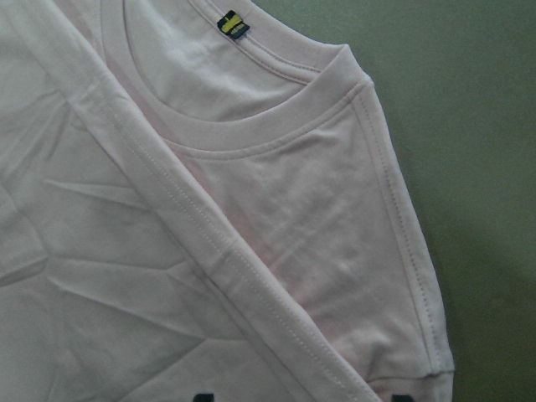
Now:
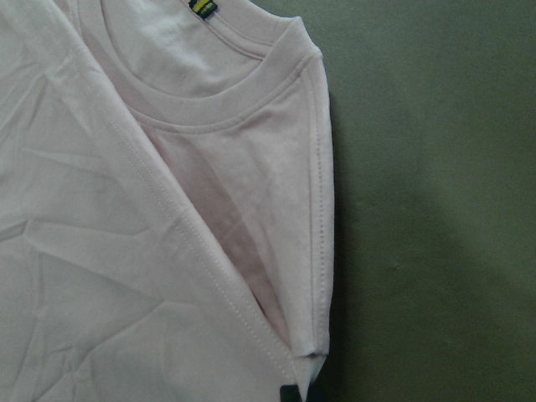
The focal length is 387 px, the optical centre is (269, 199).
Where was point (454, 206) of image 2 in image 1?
out of view
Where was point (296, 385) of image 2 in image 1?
out of view
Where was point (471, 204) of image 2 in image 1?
out of view
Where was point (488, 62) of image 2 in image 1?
out of view
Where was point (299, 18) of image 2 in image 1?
moved
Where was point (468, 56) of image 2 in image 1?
out of view
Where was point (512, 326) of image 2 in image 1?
out of view
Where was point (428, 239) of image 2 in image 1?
out of view
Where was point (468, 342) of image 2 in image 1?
out of view
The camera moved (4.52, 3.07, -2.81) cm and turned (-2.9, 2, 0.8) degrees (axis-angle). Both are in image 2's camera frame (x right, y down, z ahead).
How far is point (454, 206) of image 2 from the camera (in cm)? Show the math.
Same point in image 1: out of view, so can't triangulate
Depth by eye ~ 18.6 cm
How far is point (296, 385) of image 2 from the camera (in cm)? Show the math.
Same point in image 1: out of view, so can't triangulate
Depth by eye ~ 15.9 cm
